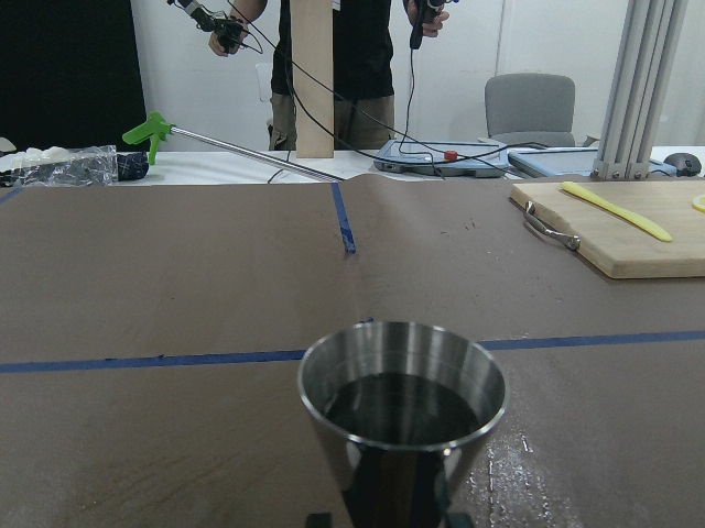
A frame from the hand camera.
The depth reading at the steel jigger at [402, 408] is 18.2 cm.
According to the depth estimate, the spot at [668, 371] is 31.5 cm from the camera.
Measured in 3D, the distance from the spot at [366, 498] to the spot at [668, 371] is 24.7 cm.
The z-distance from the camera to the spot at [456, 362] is 18.1 cm.
